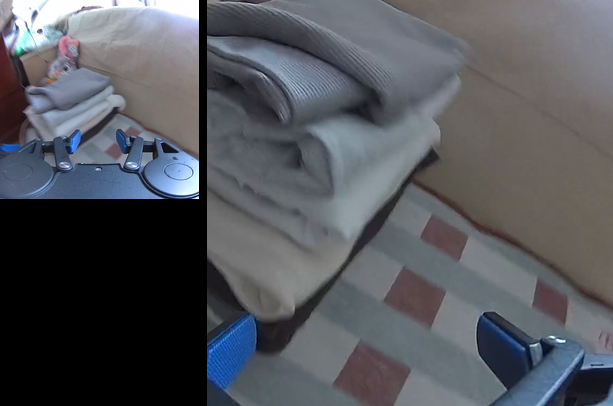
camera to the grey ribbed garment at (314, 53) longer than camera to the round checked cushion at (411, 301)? No
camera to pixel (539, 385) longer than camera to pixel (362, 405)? No
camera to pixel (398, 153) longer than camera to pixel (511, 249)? No
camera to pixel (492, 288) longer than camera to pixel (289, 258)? Yes
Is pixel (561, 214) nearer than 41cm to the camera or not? No
